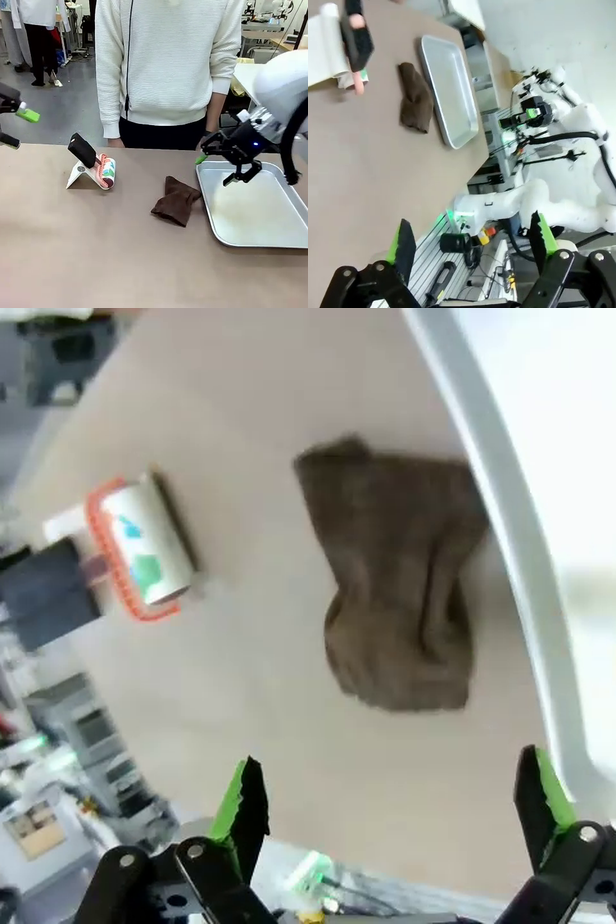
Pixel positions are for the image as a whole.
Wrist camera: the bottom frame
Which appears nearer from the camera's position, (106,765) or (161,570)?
(161,570)

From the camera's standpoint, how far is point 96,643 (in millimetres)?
679

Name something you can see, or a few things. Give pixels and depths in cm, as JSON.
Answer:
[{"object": "cloth", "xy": [401, 583], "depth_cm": 25.4}]

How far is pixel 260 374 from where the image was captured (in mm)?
290

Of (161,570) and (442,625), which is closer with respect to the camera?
(442,625)

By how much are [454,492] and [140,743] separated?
67.3 cm

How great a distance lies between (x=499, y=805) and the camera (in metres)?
0.297

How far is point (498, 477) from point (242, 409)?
19.4 centimetres

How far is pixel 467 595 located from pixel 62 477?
1.770 ft

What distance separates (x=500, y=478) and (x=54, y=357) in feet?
6.362

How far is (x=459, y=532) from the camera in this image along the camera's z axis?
0.236 m

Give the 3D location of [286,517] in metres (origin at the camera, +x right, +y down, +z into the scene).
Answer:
(-0.015, -0.070, 0.326)

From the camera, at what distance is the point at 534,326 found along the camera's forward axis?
17.5cm

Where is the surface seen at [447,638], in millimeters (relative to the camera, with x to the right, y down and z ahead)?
(76, 12, 248)

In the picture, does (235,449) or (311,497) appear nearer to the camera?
(311,497)

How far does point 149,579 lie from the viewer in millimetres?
383

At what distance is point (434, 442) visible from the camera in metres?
0.236

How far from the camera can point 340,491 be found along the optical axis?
0.886 feet
